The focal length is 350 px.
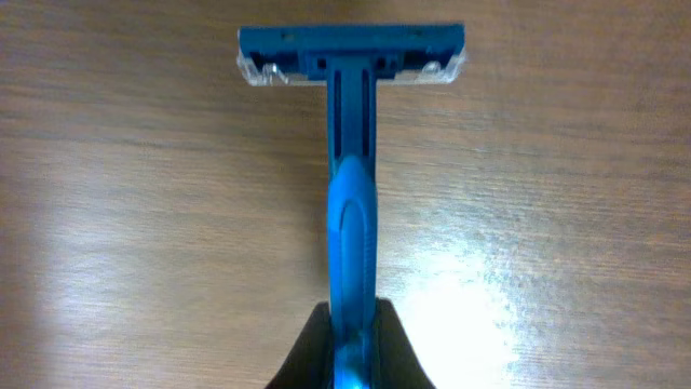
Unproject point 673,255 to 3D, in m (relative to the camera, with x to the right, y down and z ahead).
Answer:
(0.114, 0.021, 0.120)

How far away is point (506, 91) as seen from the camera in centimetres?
10.2

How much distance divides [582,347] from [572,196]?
0.07 metres

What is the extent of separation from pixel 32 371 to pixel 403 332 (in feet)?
0.56

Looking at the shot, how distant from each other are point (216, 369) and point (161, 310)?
0.114 feet

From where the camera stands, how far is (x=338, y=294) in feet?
0.24

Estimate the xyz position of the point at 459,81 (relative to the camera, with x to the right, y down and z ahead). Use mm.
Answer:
(34, -33, 102)

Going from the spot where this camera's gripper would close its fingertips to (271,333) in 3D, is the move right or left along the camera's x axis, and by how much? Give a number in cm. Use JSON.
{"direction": "left", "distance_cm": 2.8}

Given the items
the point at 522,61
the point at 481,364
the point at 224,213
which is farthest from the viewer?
the point at 481,364

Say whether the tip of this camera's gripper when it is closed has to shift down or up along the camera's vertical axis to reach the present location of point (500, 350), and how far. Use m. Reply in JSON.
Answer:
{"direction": "down", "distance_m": 0.027}

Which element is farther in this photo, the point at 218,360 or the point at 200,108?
the point at 218,360

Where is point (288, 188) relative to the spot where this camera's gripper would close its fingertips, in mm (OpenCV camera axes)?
(-18, -36, 21)

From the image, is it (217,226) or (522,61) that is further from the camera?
(217,226)

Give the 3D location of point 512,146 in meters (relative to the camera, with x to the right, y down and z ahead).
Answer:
(0.053, -0.015, 0.108)

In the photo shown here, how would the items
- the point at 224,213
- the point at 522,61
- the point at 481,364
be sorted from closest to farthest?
the point at 522,61
the point at 224,213
the point at 481,364

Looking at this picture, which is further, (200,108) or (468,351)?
(468,351)

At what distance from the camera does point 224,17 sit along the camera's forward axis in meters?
0.10

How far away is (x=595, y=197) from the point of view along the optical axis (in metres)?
0.11

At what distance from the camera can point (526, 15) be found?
3.75 inches

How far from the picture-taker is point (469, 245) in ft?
0.40

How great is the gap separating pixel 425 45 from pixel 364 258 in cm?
4.2

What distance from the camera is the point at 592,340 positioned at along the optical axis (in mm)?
134

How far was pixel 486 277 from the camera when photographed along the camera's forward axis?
0.411ft

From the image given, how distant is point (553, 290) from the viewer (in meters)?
0.13

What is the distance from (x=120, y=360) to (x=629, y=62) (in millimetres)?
212

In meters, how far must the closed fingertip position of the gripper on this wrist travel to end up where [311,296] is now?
0.04
